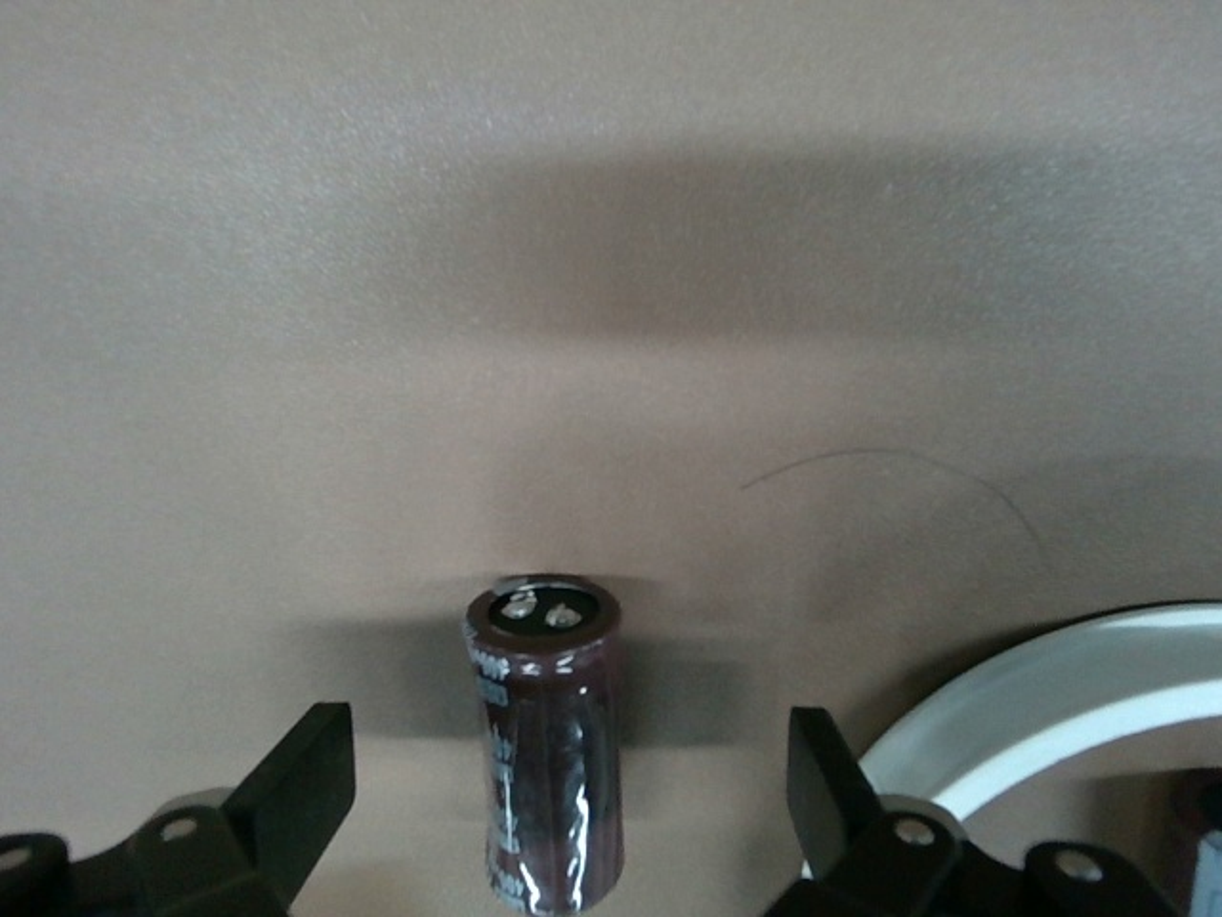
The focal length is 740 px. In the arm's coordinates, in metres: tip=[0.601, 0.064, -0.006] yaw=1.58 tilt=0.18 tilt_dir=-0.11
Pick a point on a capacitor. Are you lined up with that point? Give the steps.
Capacitor: at (541, 736)
Going straight down, the gripper lands at: (570, 746)
Error right in the picture ≈ -0.003 m
Error up in the picture ≈ 0.021 m
Picture right, in the arm's axes = (cos(yaw), sin(yaw)) = (cos(1.58), sin(1.58)) = (-0.009, 1.000)
Picture up, in the arm's axes = (-sin(yaw), cos(yaw)) = (-1.000, -0.009)
Move = error right · picture right + error up · picture up = -0.003 · (-0.009, 1.000) + 0.021 · (-1.000, -0.009) = (-0.021, -0.003) m
New position = tip + move = (0.601, 0.064) + (-0.021, -0.003) = (0.580, 0.061) m
Distance to move = √((-0.021)² + (-0.003)²) = 0.021 m
Lined up (within 0.02 m)? 0.021 ≥ 0.02, so no
